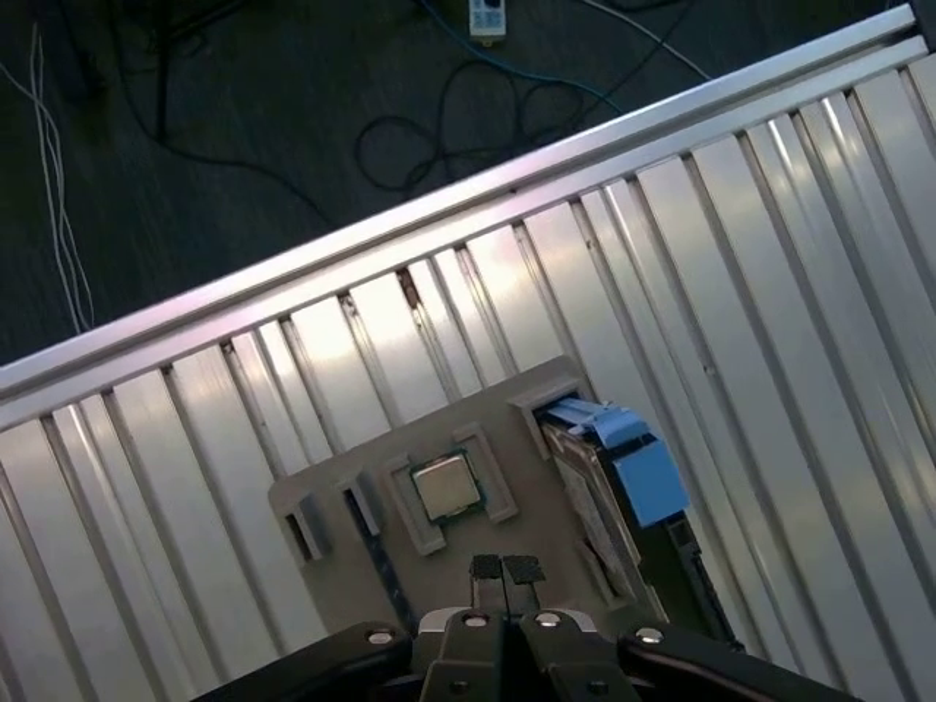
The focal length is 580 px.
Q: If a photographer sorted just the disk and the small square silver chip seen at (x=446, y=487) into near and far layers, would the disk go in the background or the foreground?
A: The foreground
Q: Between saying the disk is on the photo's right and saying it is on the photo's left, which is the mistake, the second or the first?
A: The second
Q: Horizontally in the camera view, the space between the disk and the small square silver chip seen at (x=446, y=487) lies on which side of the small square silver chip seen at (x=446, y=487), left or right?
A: Right
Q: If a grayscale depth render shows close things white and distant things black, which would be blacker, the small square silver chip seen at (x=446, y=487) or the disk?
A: The small square silver chip
